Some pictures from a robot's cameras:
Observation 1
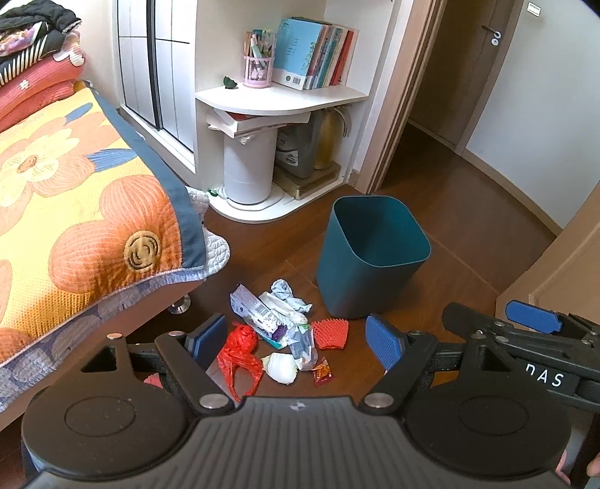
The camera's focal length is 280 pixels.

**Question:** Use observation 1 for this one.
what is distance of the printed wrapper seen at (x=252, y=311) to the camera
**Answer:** About 770mm.

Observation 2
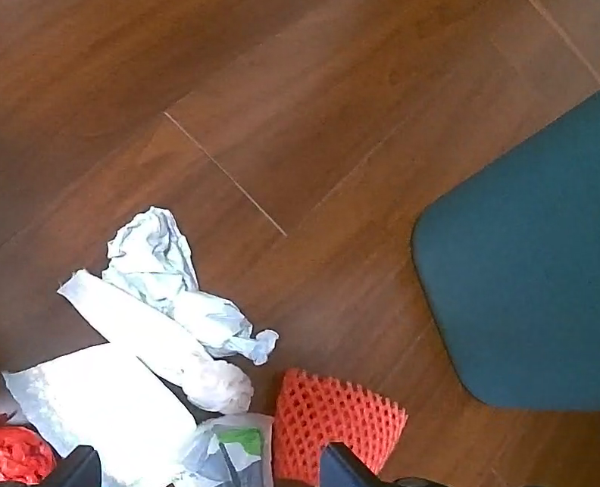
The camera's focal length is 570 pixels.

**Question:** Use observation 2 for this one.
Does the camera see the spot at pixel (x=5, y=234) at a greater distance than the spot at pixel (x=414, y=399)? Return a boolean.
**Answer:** False

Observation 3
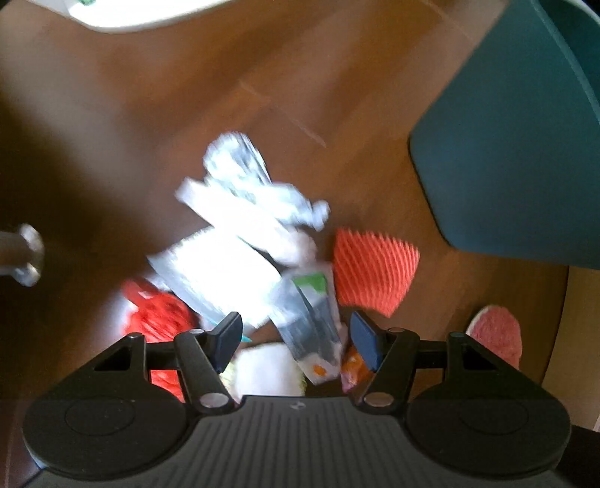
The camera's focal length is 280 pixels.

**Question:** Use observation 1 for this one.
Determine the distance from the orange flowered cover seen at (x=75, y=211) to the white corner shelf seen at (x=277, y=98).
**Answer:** About 699mm.

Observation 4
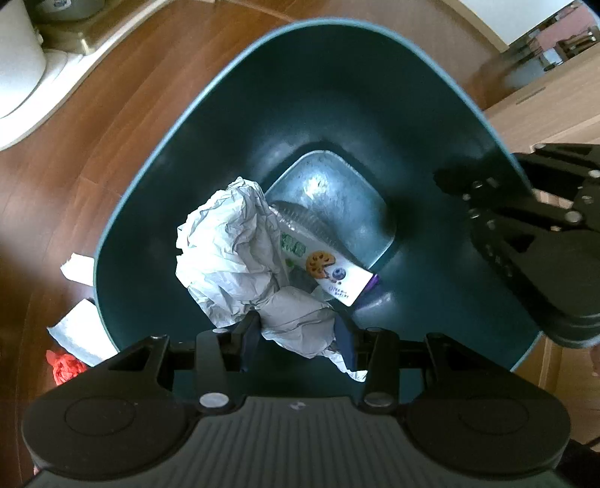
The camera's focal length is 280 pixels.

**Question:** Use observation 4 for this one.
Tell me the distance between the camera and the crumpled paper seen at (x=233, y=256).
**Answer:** About 133mm.

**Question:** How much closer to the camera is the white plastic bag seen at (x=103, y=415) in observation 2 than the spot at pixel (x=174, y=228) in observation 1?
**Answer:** 86mm.

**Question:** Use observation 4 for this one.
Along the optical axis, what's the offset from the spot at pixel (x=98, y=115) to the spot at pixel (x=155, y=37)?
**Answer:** About 56mm.

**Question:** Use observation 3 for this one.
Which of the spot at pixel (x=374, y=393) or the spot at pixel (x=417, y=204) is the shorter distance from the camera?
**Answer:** The spot at pixel (x=374, y=393).

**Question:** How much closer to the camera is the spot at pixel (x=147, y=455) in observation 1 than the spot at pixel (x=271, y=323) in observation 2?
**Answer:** 377mm.

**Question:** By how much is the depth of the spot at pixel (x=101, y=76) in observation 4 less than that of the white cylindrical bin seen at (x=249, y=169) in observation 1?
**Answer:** 611mm.

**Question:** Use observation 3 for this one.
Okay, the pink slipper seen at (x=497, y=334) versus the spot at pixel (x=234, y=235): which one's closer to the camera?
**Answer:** The spot at pixel (x=234, y=235).

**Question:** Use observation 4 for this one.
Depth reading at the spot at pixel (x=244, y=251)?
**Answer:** About 137mm.

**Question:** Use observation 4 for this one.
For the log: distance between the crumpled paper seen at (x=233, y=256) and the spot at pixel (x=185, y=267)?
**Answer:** About 30mm.

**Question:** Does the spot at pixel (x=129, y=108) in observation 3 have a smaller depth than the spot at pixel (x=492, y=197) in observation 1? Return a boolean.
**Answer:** True

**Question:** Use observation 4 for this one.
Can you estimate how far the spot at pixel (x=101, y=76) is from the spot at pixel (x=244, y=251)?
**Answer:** About 532mm.

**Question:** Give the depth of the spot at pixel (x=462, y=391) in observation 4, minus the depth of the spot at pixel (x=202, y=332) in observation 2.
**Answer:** -325mm.

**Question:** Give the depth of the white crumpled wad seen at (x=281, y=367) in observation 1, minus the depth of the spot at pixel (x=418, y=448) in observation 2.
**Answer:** 247mm.

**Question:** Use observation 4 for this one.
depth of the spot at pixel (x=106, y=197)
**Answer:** About 336mm.

